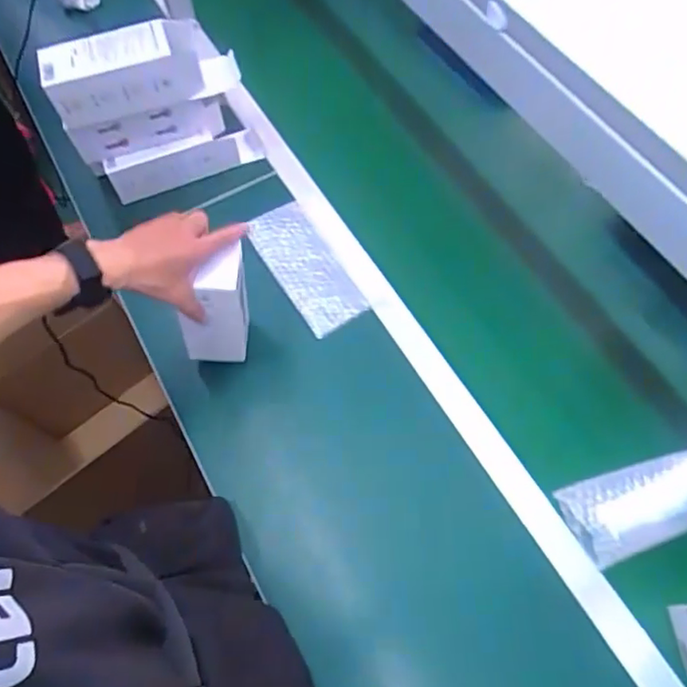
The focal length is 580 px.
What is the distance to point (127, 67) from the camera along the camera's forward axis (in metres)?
0.712

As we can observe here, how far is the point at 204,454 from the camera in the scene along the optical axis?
0.719 metres

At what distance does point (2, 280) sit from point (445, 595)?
60.5cm

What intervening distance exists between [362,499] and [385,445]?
7.6 cm

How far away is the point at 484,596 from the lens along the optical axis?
713 mm

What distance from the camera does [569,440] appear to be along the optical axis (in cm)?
69.2

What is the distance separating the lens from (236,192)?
2.943ft

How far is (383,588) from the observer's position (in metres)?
0.728

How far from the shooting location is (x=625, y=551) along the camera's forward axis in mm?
622

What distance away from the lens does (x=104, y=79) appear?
71.5 centimetres

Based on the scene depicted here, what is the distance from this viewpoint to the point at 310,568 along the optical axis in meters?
0.725

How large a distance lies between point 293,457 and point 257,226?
34.3cm

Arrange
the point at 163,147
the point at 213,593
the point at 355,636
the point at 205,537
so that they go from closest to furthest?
the point at 213,593, the point at 205,537, the point at 355,636, the point at 163,147

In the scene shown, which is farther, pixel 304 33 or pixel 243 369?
pixel 304 33

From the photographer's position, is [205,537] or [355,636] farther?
[355,636]

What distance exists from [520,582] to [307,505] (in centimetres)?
27.6

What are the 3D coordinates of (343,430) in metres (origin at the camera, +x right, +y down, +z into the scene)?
(0.001, 0.111, 0.731)

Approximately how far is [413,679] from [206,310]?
1.665ft

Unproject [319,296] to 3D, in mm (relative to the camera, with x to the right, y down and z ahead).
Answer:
(-34, -66, 797)

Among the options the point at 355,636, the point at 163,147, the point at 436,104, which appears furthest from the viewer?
the point at 436,104

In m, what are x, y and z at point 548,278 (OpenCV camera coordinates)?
(0.278, -0.088, 0.780)

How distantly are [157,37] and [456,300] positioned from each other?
0.529 meters

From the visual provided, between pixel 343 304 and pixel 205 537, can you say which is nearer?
pixel 205 537
